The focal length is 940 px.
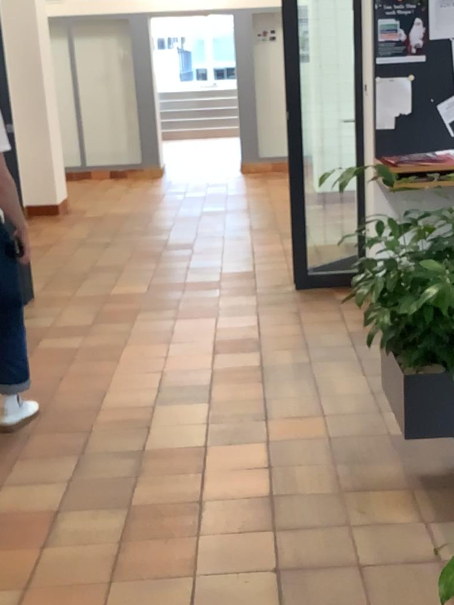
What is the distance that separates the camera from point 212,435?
3.90 metres

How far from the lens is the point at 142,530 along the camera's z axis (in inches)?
123

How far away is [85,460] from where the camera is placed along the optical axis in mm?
3723

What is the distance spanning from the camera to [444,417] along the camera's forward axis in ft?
9.69

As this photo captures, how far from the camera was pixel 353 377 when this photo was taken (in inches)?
177

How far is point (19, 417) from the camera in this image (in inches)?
162

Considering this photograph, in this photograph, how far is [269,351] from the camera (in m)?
4.92

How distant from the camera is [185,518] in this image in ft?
10.5

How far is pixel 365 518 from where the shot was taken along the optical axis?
312cm
